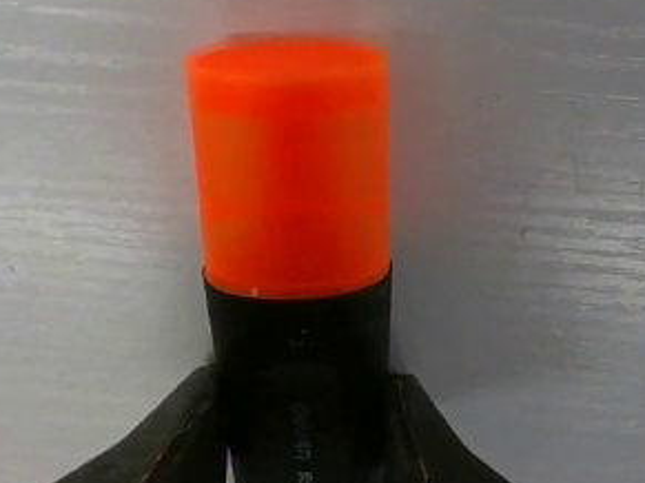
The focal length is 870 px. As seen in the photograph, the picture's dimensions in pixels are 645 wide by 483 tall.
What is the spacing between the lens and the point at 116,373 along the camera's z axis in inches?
5.80

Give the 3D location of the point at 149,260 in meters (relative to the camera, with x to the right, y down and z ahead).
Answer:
(-0.027, 0.003, 0.137)

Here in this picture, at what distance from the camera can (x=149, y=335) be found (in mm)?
144

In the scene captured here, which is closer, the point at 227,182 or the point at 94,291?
the point at 227,182

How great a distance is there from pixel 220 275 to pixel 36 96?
0.036m

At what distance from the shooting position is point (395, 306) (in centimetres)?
14.0

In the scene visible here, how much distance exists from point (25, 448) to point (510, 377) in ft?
0.286

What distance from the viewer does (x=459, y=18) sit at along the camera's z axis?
119 millimetres

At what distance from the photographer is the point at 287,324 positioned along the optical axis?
12.4 centimetres

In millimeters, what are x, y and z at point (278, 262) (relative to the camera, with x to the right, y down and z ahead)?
(-6, 3, 120)

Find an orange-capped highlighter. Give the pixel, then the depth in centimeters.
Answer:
[289,196], 11.5 centimeters

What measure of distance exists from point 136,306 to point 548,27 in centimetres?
7.6

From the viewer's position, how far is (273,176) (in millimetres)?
114

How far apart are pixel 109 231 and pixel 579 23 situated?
2.95 inches

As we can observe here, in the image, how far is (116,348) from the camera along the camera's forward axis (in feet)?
0.476

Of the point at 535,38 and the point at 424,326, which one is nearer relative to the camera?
the point at 535,38

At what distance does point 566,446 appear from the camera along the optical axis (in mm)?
154
